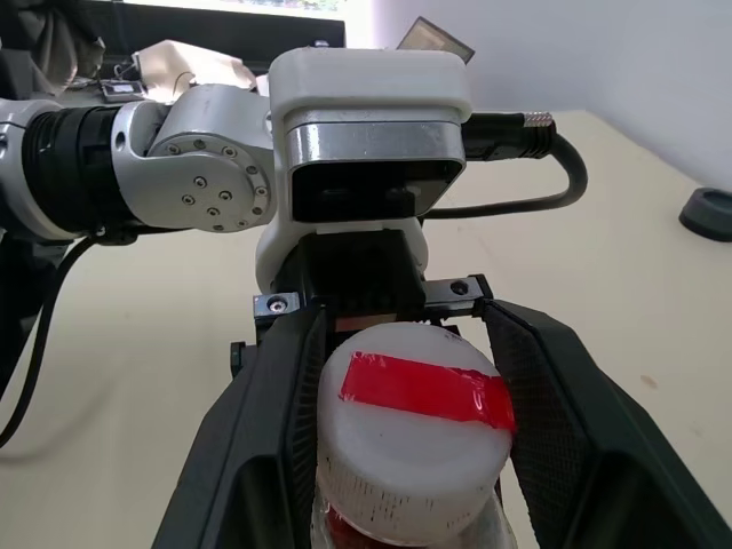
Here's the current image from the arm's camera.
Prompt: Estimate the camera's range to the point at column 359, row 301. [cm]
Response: 13.0 cm

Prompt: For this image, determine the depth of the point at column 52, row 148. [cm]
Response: 20.0 cm

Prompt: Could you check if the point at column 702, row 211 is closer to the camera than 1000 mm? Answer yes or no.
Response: yes

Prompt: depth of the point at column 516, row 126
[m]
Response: 0.129 m

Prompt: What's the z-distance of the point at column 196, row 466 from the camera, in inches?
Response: 2.4 in

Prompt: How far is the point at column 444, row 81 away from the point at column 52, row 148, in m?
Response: 0.186 m

